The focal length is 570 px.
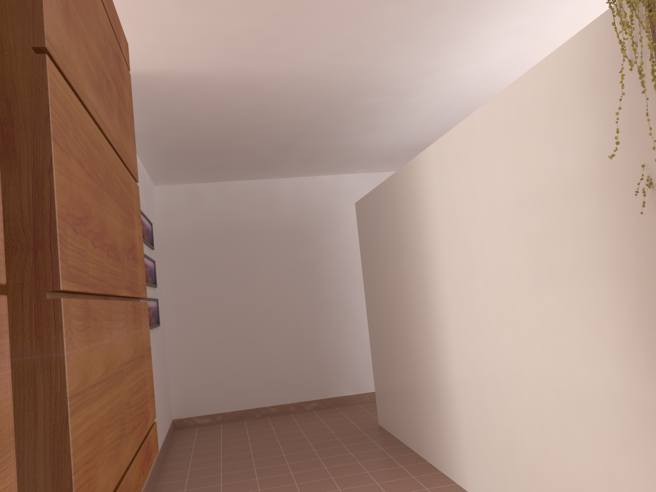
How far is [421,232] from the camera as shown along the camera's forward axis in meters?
3.61

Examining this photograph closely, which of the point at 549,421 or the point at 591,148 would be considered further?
the point at 549,421

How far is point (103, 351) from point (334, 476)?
3074mm

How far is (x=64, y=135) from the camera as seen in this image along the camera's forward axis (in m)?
0.85

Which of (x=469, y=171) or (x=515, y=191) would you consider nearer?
(x=515, y=191)

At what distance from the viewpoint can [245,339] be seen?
5.94 meters

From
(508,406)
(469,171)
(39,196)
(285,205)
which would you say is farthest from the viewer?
(285,205)

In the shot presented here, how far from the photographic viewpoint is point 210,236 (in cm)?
599

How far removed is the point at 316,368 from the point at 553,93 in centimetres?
446

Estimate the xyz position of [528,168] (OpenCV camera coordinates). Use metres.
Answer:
(0.82, -0.32, 2.33)

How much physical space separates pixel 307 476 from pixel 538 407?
1919 millimetres

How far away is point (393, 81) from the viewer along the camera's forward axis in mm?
3620

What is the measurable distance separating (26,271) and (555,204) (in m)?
1.91

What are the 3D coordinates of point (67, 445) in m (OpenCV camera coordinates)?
(-0.34, 0.26, 0.74)

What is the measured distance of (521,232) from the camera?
7.95 feet

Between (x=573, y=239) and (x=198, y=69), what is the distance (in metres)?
2.16

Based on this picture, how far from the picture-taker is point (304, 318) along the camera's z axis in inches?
239

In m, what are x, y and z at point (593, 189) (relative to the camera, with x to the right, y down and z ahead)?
(0.91, -0.19, 1.95)

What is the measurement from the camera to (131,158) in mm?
1550

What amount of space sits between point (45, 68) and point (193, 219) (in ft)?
17.3

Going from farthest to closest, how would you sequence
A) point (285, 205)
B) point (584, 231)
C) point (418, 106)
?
point (285, 205) > point (418, 106) > point (584, 231)

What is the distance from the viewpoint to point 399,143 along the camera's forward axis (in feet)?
17.1

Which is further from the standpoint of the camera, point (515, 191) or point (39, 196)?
point (515, 191)
